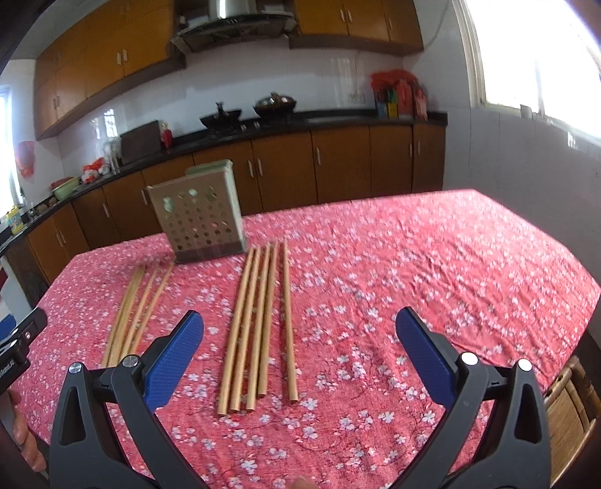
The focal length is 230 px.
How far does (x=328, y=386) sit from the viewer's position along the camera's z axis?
174 mm

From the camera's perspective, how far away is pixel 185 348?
87 mm

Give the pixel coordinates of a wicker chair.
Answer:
[571, 414]

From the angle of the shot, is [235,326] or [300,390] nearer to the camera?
[300,390]

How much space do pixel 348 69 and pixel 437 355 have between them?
2.26 meters

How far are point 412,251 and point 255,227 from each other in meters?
0.29

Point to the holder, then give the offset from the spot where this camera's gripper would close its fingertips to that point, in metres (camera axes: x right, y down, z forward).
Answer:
(199, 214), offset (-0.152, -0.081, 0.195)

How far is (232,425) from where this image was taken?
14.4 cm

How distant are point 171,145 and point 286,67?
1.16 m

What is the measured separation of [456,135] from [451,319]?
184.5 cm

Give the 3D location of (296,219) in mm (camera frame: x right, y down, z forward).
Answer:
(-7, -50, 463)

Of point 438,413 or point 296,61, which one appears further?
point 296,61

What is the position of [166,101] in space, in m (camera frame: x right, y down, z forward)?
(-1.129, -1.202, 1.440)

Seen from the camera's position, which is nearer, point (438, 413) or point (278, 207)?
point (438, 413)

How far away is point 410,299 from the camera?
247mm

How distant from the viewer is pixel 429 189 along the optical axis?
5.651ft

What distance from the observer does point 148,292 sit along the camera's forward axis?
0.30m

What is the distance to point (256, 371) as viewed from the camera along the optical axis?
190 mm

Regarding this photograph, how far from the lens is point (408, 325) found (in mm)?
92
